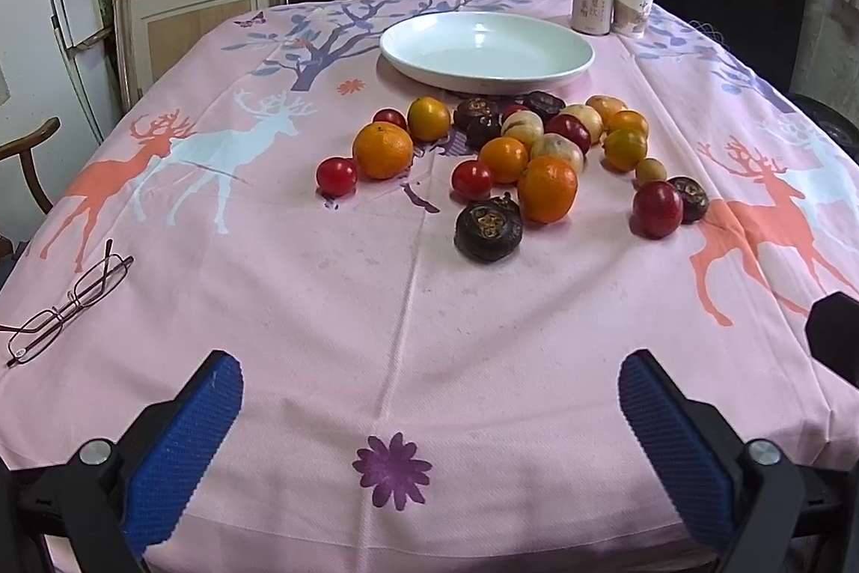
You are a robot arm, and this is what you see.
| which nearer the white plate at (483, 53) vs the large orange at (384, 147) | The large orange |
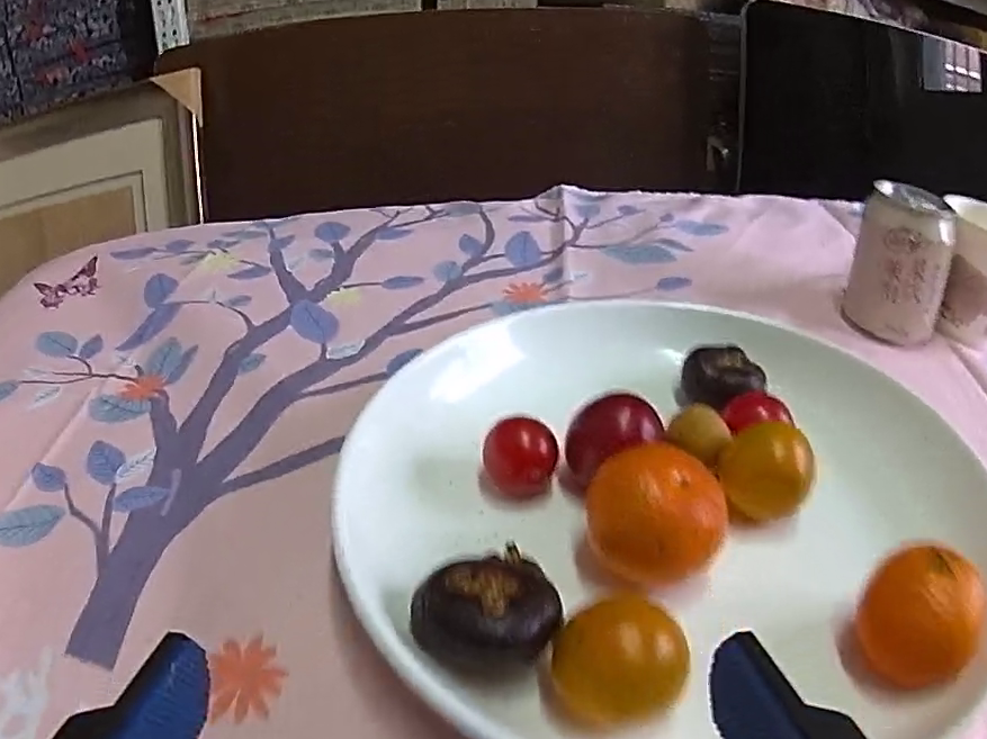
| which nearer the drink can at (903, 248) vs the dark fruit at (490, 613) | The dark fruit |
